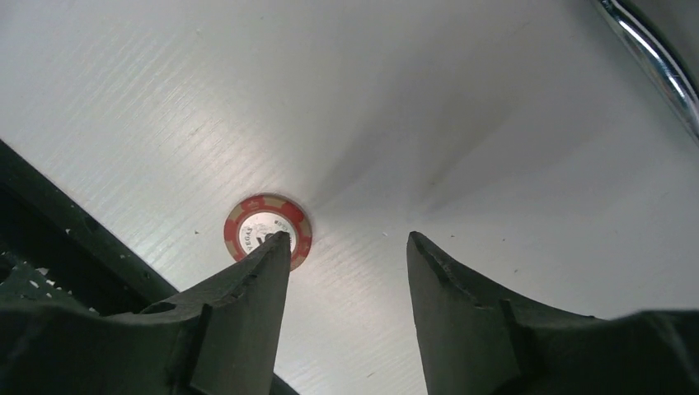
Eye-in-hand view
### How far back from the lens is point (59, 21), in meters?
That's 0.133 m.

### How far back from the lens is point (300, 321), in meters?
That's 0.181 m.

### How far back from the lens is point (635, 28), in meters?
That's 0.128 m.

